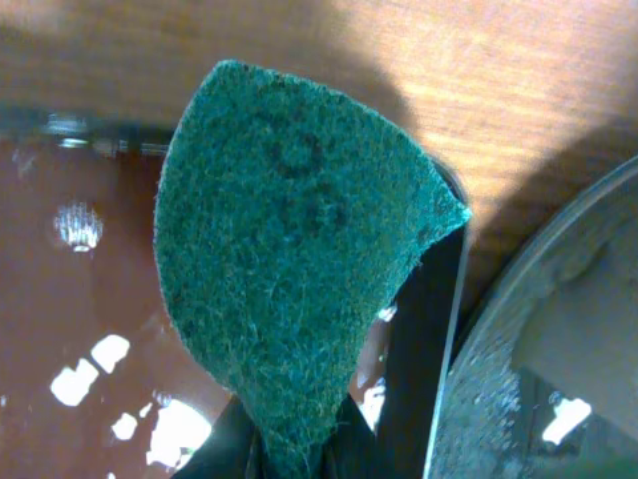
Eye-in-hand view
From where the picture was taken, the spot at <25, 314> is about 13.3 cm away.
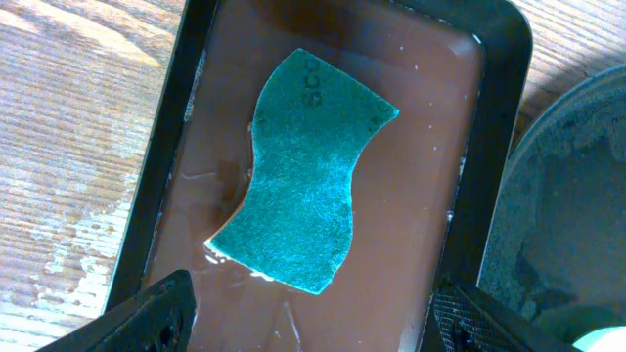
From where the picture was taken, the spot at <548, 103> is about 23.8 cm away.
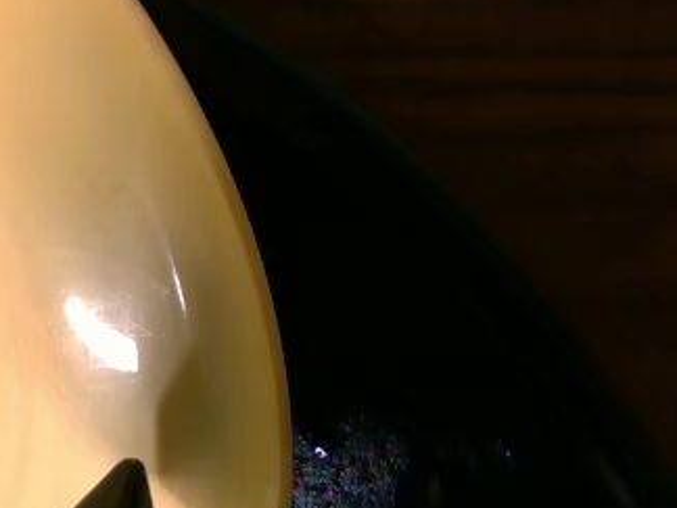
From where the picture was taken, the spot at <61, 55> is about 9.5 cm away.
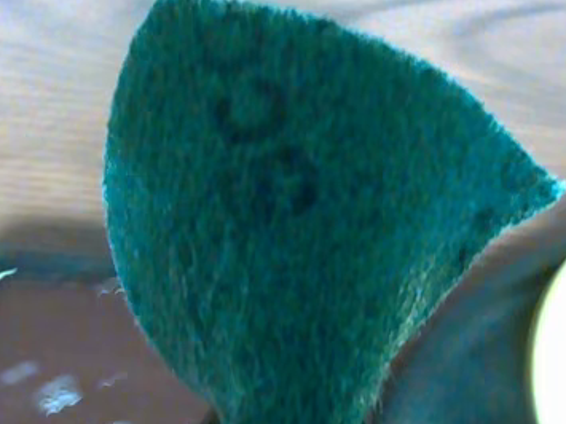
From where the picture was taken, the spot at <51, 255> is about 26.6 cm away.
